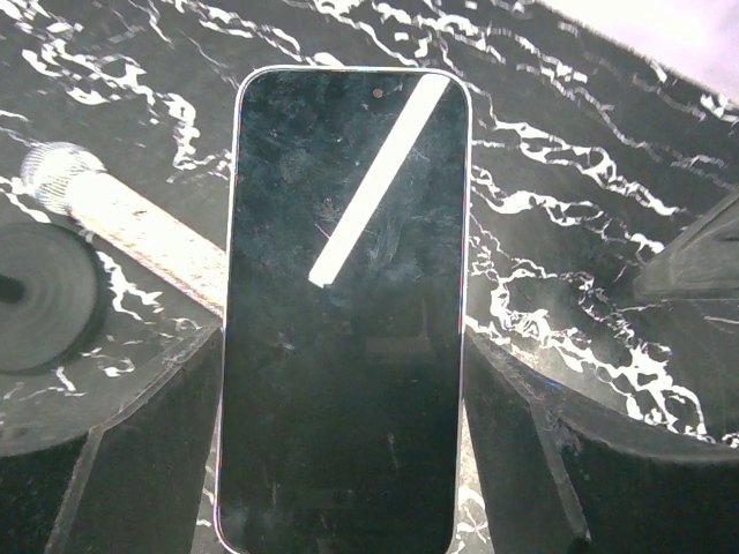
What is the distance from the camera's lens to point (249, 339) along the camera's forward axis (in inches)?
5.65

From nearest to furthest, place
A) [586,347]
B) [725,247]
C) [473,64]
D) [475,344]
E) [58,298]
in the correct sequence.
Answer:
1. [475,344]
2. [725,247]
3. [58,298]
4. [586,347]
5. [473,64]

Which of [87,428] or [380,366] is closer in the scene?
[87,428]

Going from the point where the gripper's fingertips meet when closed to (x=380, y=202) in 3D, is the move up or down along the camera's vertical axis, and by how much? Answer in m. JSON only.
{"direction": "up", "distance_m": 0.040}

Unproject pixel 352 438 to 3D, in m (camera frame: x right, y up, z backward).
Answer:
(-0.005, -0.046, -0.144)

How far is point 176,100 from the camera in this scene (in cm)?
39.1

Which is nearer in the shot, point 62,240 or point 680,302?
point 62,240

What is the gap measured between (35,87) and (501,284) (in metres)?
0.40

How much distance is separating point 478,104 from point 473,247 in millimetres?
122

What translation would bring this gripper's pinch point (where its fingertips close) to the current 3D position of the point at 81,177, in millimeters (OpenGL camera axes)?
(-186, 86, -179)

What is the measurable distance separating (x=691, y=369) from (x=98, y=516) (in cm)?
41.1

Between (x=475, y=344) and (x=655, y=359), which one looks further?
(x=655, y=359)

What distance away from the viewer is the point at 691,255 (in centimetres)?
23.4

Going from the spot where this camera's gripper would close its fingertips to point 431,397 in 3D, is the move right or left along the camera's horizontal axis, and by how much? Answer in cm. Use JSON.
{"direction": "right", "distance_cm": 2.6}

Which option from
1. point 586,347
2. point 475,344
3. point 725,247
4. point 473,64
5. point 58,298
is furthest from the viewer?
point 473,64

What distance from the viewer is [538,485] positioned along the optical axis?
3.51 inches

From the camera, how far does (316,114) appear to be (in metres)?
0.14

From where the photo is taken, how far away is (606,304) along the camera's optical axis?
0.38 m

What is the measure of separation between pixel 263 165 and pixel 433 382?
0.261 ft

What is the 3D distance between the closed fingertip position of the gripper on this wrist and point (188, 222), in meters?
0.26

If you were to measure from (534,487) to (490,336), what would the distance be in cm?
28.2

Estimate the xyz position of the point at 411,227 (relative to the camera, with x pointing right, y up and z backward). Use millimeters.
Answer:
(12, 14, -144)

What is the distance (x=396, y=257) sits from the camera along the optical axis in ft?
0.47

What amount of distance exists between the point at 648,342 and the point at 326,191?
0.33m

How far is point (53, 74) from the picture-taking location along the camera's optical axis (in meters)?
0.39

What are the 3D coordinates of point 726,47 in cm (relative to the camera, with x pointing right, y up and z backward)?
(28.9, 18.5, -41.4)

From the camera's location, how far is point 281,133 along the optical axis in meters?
0.14
